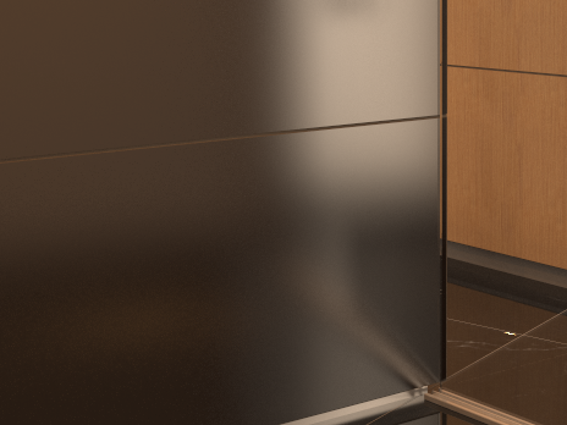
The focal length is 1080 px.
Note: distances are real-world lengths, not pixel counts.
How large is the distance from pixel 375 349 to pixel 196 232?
737mm

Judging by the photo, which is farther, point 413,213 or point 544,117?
point 413,213

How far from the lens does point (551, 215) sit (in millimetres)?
3032

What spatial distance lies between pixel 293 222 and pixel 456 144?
0.56 metres

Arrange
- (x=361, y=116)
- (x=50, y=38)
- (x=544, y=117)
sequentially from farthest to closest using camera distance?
(x=361, y=116) > (x=544, y=117) > (x=50, y=38)

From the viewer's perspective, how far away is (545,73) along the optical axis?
297cm

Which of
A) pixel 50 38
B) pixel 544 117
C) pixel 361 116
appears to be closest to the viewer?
pixel 50 38

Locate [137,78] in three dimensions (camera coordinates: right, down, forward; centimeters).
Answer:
(-38, -35, 287)

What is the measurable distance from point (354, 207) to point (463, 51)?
569mm

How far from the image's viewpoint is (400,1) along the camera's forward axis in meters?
3.19

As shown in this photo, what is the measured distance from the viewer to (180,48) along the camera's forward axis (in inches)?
115

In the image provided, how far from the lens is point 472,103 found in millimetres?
3207

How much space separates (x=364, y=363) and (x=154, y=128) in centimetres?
102

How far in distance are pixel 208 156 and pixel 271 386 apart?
726 mm

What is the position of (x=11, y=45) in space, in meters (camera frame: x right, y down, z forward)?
(-0.65, -0.40, 2.72)

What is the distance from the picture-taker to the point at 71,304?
2911 millimetres

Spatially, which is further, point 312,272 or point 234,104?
point 312,272

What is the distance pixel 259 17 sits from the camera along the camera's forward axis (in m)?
2.99

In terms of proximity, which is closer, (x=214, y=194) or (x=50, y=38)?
(x=50, y=38)

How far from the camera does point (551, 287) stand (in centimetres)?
308

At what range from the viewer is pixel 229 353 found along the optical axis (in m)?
3.15

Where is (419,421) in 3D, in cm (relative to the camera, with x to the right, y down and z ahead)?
(42, 65, 337)

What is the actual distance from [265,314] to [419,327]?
56 centimetres
